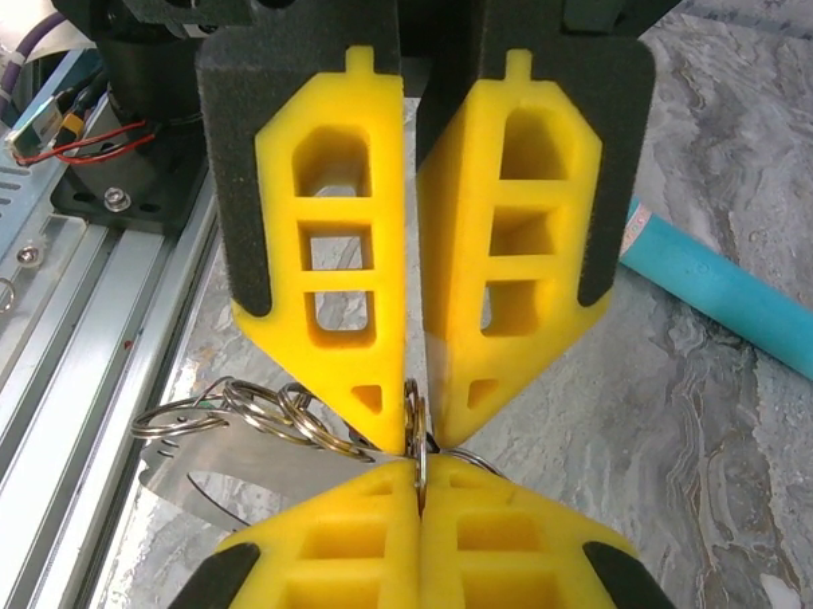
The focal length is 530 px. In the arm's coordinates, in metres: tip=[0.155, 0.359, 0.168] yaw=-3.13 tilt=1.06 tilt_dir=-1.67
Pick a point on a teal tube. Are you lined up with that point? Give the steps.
Teal tube: pixel (659, 252)
Going straight down, the gripper lands at: (349, 580)
Error right in the picture ≈ 0.166 m
Error up in the picture ≈ 0.163 m
Picture right, in the arm's axes = (cos(yaw), sin(yaw)) = (cos(-3.13), sin(-3.13)) = (-1.000, -0.012)
Picture up, in the arm's axes = (-sin(yaw), cos(yaw)) = (0.012, -1.000)
Move = error right * picture right + error up * picture up = 0.166 * (-1.000, -0.012) + 0.163 * (0.012, -1.000) = (-0.164, -0.165) m
Target = tip + move = (0.155, 0.359) + (-0.164, -0.165) = (-0.009, 0.194) m
Distance to move = sqrt((-0.164)^2 + (-0.165)^2) = 0.233 m
Lined up (within 0.02 m)? 0.233 >= 0.02, so no
